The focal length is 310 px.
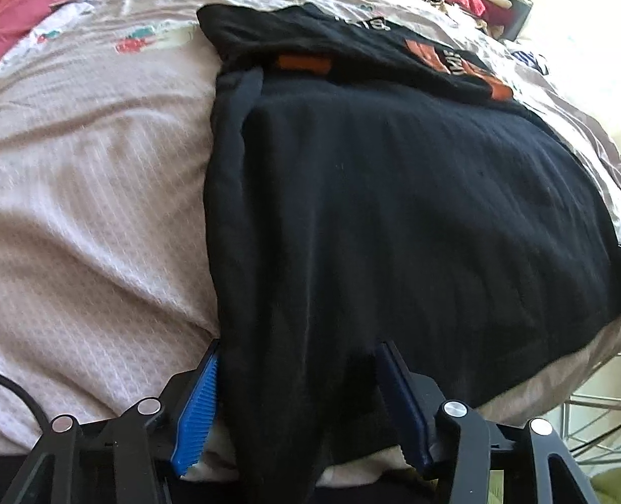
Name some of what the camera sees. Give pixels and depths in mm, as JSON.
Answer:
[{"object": "pink bedsheet", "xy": [74, 193], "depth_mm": 121}, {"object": "orange-printed black shirt", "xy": [352, 47], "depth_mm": 222}, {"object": "black garment", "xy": [402, 214], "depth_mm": 155}]

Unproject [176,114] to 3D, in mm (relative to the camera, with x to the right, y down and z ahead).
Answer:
(-80, -84, 163)

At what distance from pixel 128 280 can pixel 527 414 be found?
251 mm

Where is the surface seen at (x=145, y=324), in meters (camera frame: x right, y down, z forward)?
(-0.061, 0.026, 0.102)

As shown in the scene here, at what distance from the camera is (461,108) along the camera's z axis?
24.5 centimetres

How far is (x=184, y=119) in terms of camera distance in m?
0.161

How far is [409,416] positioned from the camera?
0.075 metres

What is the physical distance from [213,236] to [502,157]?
0.753ft

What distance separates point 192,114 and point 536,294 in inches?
9.56

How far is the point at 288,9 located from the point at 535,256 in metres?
0.386

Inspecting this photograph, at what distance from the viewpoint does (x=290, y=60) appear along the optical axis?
8.50 inches

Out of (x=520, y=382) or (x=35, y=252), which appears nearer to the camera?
(x=35, y=252)

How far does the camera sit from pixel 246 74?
17.8 centimetres

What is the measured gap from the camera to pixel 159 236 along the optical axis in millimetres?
120

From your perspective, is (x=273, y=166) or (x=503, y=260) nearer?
(x=273, y=166)

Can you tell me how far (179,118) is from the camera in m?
0.160

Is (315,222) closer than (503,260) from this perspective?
Yes

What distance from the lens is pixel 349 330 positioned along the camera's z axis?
0.397 ft
